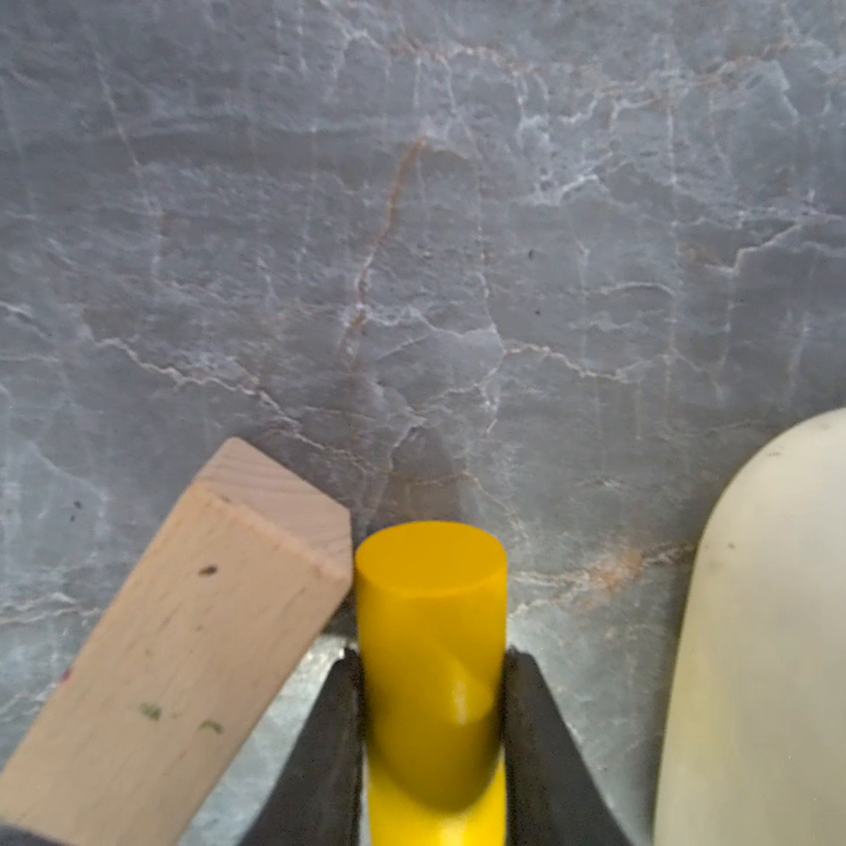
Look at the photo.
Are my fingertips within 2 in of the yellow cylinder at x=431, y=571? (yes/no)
yes

